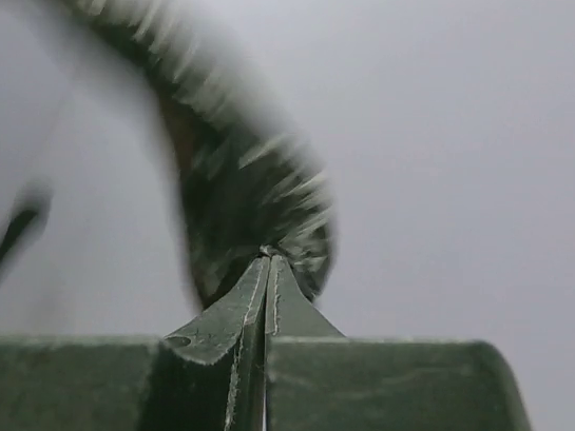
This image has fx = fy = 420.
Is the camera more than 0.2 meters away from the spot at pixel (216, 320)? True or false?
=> false
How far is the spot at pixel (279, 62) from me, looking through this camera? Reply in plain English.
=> Its depth is about 0.623 meters.
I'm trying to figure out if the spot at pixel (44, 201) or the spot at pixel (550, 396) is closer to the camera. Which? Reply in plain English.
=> The spot at pixel (550, 396).
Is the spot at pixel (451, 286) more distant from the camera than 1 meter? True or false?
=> false
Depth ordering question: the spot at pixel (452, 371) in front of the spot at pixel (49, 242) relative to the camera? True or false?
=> true
